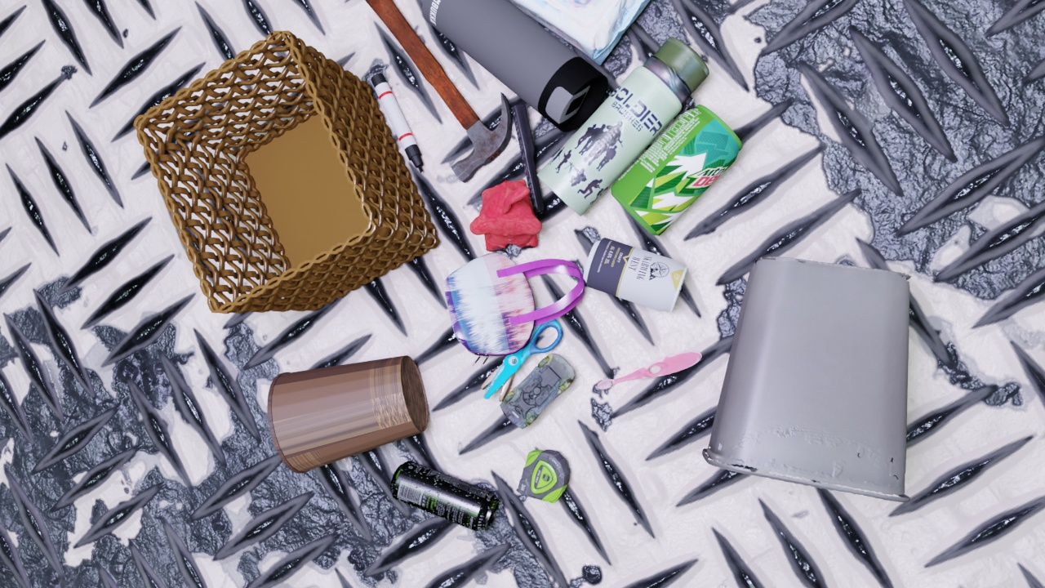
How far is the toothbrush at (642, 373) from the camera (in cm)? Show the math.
Opposite edges: (595, 385), (701, 356)
Physical span across the line of sight: about 13.6 cm
Span in pixels = sqrt((701 - 595)^2 + (385 - 356)^2) = 110 px
Focal length: about 750 px
Depth = focal length * physical span / span in pixels = 750 * 13.6 / 110 = 92.7 cm
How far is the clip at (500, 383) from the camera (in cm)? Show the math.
Opposite edges: (508, 366), (486, 399)
Physical span across the line of sight: about 5.1 cm
Span in pixels = sqrt((508 - 486)^2 + (399 - 366)^2) = 40 px
Depth = focal length * physical span / span in pixels = 750 * 5.1 / 40 = 95.6 cm
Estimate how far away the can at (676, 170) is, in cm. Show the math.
Opposite edges: (630, 215), (723, 121)
Physical span across the line of sight: about 15.6 cm
Span in pixels = sqrt((723 - 630)^2 + (215 - 121)^2) = 132 px
Depth = focal length * physical span / span in pixels = 750 * 15.6 / 132 = 88.6 cm
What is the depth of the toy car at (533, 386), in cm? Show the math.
Opposite edges: (567, 360), (508, 419)
Physical span across the line of sight: about 10.5 cm
Span in pixels = sqrt((567 - 508)^2 + (419 - 360)^2) = 83 px
Depth = focal length * physical span / span in pixels = 750 * 10.5 / 83 = 94.9 cm
